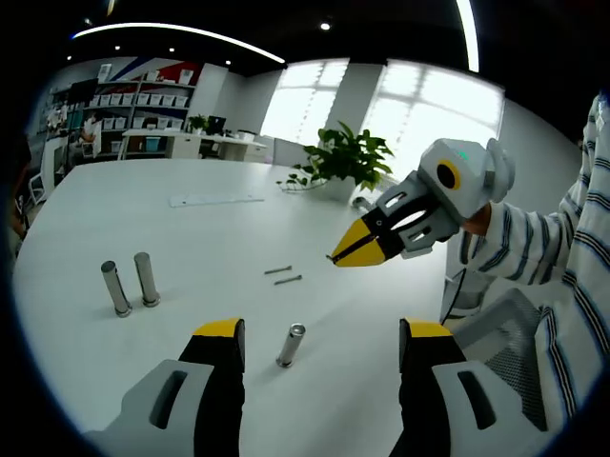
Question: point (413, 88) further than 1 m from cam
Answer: Yep

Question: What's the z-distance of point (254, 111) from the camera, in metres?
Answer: 3.82 m

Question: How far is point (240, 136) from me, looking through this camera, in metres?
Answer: 3.19 m

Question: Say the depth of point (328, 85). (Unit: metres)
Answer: 2.69 m

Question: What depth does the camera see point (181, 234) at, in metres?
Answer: 0.30 m

